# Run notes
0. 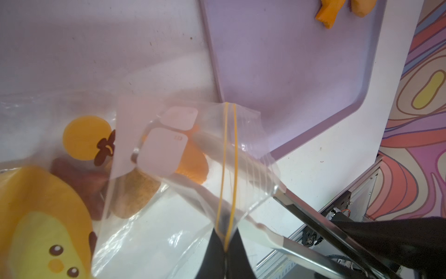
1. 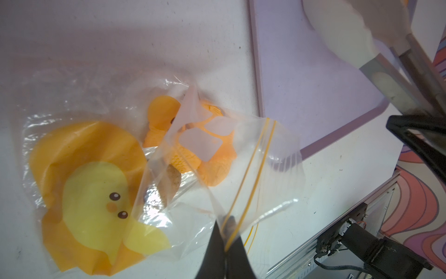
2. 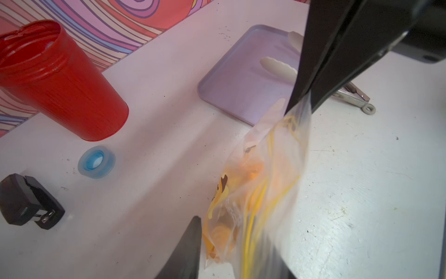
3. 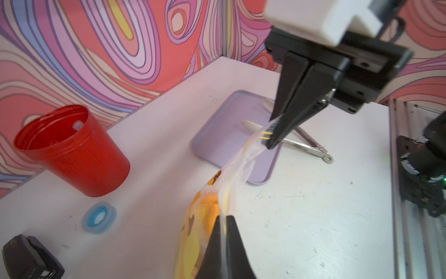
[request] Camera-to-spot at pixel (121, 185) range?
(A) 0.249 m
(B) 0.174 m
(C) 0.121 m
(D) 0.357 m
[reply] (D) 0.357 m
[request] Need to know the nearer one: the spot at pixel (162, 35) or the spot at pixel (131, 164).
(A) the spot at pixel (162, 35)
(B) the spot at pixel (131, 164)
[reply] (B) the spot at pixel (131, 164)
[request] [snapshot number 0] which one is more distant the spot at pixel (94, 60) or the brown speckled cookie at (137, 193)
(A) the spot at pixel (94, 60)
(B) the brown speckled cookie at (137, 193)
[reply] (B) the brown speckled cookie at (137, 193)
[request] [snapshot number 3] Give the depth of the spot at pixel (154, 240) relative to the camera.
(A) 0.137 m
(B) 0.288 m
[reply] (B) 0.288 m
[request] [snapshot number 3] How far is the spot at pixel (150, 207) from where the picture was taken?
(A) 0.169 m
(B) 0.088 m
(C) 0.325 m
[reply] (C) 0.325 m
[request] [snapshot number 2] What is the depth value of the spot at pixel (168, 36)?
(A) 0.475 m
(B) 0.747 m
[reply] (A) 0.475 m
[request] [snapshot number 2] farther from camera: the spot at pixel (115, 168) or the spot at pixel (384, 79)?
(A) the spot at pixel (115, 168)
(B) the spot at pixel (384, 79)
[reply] (B) the spot at pixel (384, 79)
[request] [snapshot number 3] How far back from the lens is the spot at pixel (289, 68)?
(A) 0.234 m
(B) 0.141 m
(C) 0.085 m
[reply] (B) 0.141 m
